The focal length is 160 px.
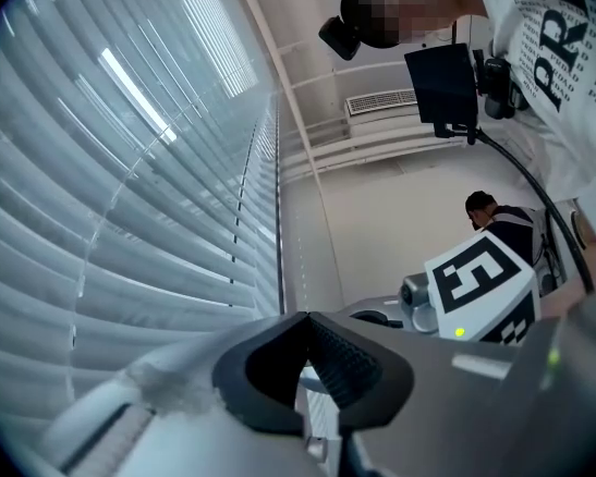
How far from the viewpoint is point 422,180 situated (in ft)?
5.260

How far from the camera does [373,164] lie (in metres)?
1.852

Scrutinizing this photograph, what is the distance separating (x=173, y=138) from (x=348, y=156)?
1.696 metres

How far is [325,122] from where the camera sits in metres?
1.554

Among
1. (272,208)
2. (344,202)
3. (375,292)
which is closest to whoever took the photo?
(272,208)

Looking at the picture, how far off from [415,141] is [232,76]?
80.92 inches

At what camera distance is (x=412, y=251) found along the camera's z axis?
1353 mm

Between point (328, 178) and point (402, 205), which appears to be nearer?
point (402, 205)

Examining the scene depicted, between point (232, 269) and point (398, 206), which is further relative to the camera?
point (398, 206)

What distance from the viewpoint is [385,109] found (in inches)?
48.29

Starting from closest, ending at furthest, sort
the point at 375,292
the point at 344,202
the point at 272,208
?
the point at 272,208 < the point at 375,292 < the point at 344,202

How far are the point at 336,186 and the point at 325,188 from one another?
0.429ft

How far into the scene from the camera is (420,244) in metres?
1.355

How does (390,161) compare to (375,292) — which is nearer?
(375,292)

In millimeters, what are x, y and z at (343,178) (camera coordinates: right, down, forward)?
(552, -725, 1853)

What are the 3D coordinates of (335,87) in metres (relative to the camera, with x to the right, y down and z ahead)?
(0.398, -1.624, 1.338)

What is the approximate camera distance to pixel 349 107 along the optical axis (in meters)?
1.216

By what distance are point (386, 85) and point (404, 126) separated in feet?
1.894

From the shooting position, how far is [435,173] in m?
1.595

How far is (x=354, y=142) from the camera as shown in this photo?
4.584 feet

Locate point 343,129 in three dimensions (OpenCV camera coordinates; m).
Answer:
(0.527, -1.256, 1.615)

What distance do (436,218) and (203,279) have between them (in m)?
1.996

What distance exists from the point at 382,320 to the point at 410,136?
81.05 inches
